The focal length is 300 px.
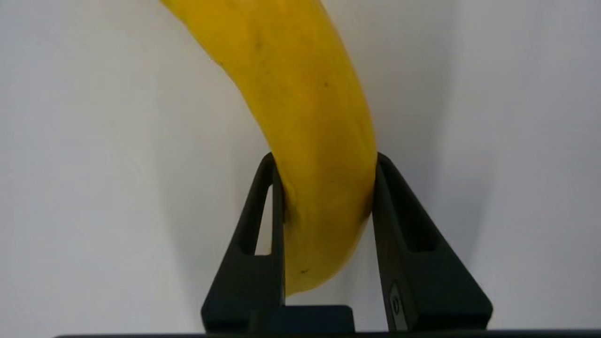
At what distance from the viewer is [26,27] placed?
5.23 inches

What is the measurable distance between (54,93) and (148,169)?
0.180 ft

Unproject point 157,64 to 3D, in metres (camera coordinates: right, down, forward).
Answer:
(-0.062, -0.046, 0.135)

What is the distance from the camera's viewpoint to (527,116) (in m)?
0.13

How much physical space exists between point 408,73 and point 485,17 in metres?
0.03

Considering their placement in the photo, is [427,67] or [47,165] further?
[47,165]

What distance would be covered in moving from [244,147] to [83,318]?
0.562 ft

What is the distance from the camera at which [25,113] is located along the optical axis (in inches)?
5.83

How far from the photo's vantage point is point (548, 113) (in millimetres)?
129

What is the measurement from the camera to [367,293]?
174 mm

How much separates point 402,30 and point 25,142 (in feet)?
0.62

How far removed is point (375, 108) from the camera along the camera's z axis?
133mm

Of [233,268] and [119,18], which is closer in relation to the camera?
[233,268]

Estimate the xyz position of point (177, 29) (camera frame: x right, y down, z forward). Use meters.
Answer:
(-0.051, -0.059, 0.129)

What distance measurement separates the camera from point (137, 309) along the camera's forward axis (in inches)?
7.64

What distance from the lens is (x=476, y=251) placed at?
158mm

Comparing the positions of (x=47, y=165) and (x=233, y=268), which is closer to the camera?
(x=233, y=268)

